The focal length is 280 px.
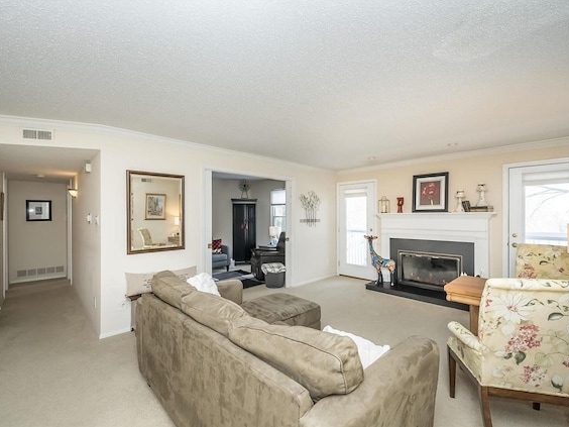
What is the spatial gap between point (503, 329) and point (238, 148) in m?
3.76

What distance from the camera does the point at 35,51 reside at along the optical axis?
1.81 metres

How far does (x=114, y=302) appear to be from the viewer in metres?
3.38

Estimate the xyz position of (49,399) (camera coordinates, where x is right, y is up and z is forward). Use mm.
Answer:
(-1752, -1393, 2228)

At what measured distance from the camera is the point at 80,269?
4661 millimetres

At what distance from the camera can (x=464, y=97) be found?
7.67 feet

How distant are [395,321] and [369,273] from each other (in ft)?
7.16

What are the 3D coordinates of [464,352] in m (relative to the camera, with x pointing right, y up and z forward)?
(1.24, -0.95, 1.87)

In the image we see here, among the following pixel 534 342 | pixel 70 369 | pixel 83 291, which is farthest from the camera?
pixel 83 291

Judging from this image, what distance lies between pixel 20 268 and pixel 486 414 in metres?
7.75

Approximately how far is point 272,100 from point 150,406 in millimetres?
2563

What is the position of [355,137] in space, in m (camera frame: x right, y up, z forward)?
(0.93, 0.98, 3.61)

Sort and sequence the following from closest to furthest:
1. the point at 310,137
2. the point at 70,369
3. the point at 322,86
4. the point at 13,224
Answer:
the point at 322,86
the point at 70,369
the point at 310,137
the point at 13,224

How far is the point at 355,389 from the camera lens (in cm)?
106

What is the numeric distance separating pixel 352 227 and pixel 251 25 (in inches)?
198

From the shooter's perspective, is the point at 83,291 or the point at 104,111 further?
the point at 83,291

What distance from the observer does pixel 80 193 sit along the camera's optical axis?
4.61m

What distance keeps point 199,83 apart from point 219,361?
192cm

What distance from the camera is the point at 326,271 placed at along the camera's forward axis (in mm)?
6109

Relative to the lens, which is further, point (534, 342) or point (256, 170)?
point (256, 170)

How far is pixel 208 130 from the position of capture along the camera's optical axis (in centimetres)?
342

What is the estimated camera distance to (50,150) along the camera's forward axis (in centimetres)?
335

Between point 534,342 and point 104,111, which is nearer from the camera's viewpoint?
point 534,342
